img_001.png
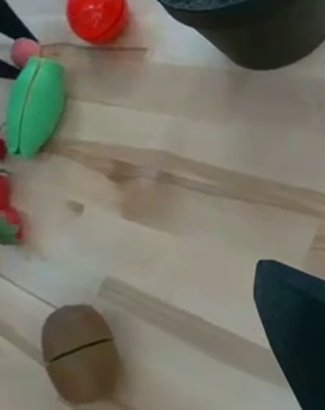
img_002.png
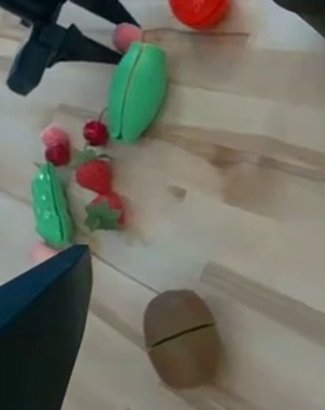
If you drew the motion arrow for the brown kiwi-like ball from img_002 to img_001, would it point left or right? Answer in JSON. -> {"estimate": "left"}
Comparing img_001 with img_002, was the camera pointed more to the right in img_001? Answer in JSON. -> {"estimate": "yes"}
